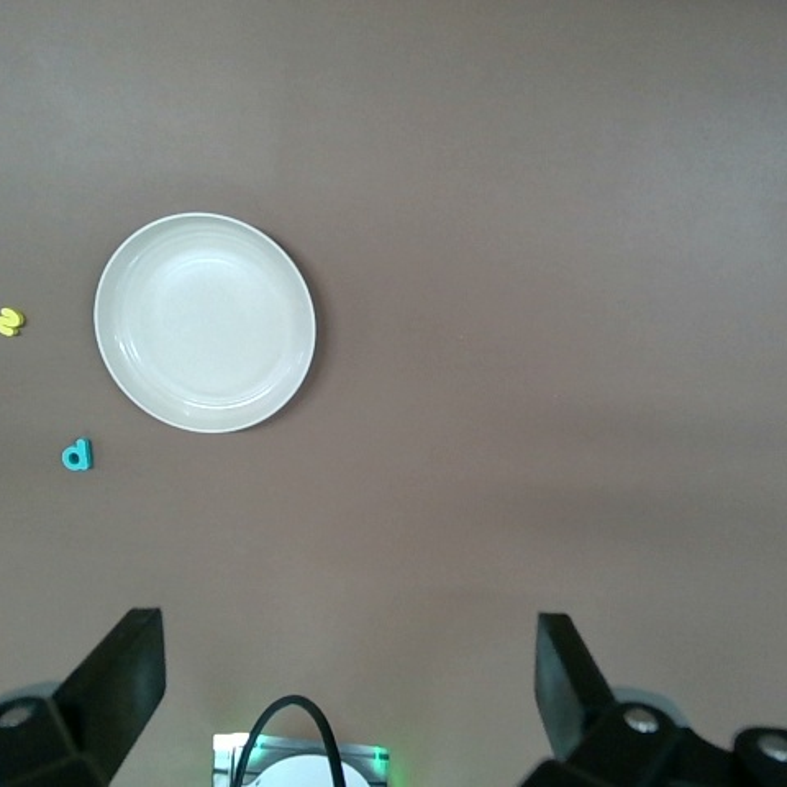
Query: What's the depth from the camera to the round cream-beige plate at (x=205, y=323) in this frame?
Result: 0.591 metres
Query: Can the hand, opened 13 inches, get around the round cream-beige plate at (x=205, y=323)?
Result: yep
